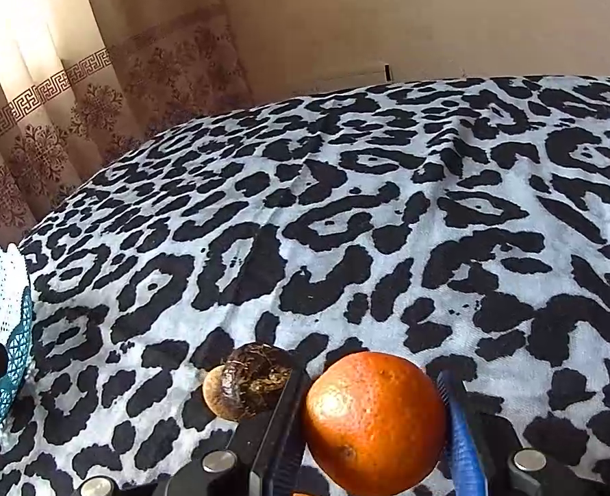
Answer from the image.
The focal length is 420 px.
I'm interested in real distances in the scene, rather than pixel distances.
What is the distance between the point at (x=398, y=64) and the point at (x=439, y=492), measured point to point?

1565 mm.

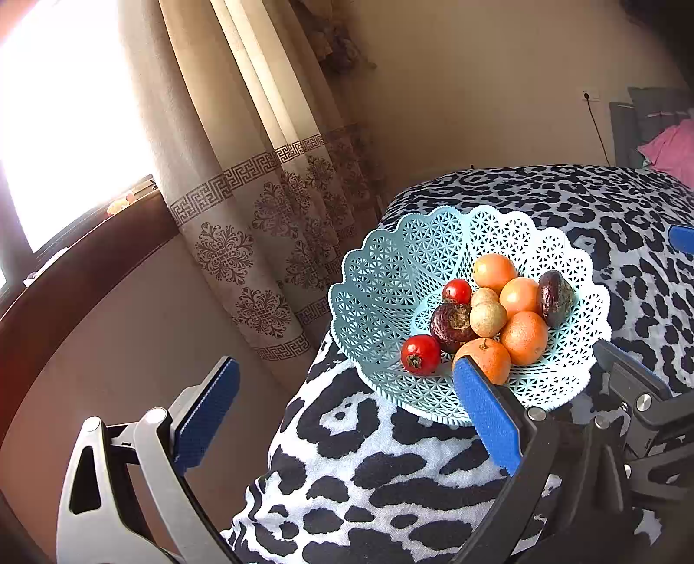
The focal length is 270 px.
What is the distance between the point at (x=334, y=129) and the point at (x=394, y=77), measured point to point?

589 mm.

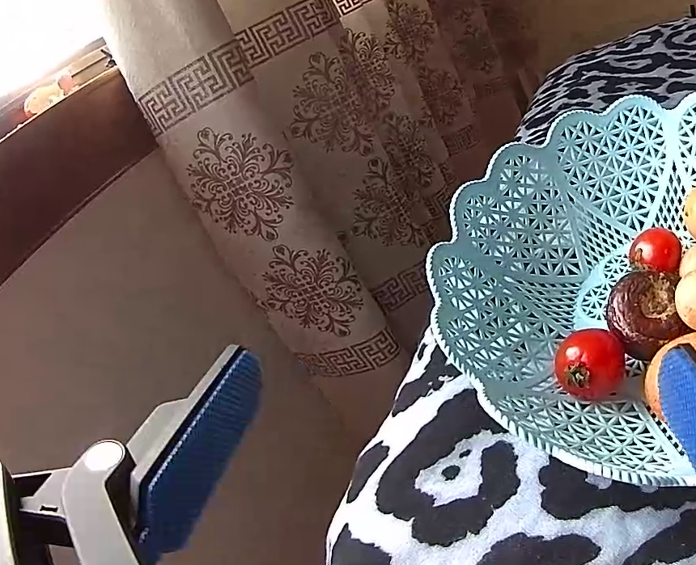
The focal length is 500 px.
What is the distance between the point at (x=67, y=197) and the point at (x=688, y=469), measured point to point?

563 mm.

